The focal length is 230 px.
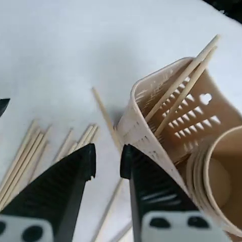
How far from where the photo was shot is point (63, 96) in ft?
1.104

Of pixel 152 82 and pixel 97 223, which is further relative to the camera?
pixel 97 223

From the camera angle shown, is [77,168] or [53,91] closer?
[77,168]

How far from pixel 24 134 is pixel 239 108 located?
0.328m

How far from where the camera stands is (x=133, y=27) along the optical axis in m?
0.378

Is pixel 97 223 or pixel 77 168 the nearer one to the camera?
pixel 77 168

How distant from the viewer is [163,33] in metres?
0.382

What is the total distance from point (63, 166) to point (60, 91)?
24.4cm

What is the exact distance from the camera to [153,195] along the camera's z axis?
9.1 cm

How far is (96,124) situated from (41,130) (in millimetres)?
79

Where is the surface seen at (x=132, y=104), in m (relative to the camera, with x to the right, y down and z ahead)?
(0.009, -0.014, 0.189)

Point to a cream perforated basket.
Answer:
(145, 118)

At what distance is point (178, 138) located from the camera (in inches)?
12.02

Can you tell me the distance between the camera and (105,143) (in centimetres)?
32.8

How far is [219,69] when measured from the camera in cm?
37.7

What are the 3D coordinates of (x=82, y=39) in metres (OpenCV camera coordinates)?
(-0.061, -0.129, 0.362)

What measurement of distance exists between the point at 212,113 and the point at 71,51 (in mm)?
234

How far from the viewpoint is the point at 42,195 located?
0.295 ft
